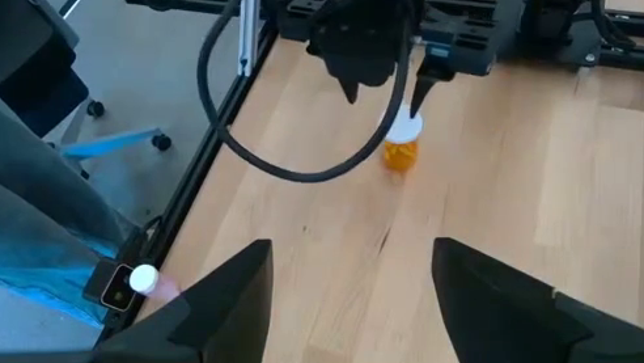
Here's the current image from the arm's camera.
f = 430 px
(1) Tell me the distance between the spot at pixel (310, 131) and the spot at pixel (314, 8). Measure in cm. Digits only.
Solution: 20.9
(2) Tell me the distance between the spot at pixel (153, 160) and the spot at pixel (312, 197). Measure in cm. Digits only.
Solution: 131.7
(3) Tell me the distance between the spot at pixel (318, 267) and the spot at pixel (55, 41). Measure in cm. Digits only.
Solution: 100.1
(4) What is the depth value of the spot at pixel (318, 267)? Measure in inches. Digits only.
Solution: 17.8
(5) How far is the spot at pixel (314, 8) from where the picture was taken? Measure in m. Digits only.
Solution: 0.343
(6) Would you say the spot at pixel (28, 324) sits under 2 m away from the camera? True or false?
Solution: true
